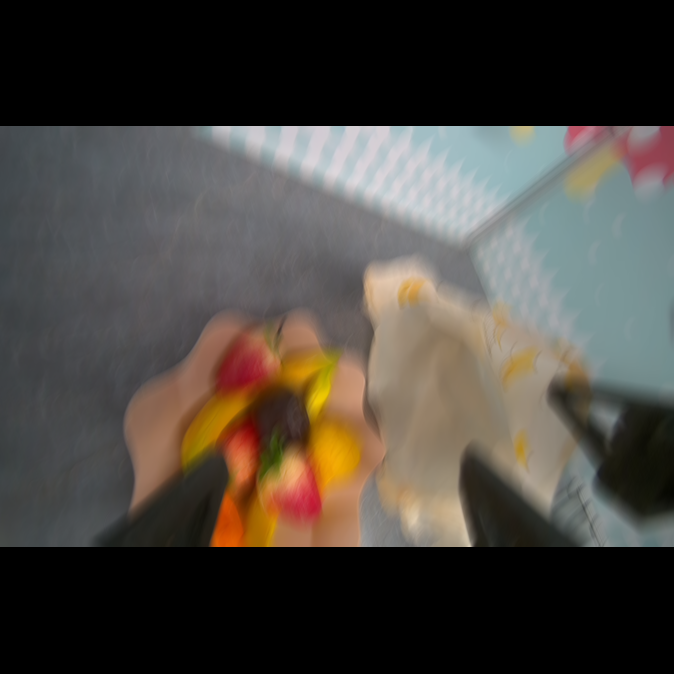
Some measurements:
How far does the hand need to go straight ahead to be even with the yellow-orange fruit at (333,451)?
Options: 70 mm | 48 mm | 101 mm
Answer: 101 mm
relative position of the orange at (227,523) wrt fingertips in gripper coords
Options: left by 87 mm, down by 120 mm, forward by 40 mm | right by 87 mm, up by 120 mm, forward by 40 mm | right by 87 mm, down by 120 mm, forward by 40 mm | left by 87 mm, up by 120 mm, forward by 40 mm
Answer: left by 87 mm, down by 120 mm, forward by 40 mm
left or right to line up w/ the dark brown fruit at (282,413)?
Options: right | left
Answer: left
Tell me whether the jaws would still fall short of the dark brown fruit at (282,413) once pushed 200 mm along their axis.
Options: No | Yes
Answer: No
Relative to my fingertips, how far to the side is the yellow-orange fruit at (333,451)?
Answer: left by 5 mm
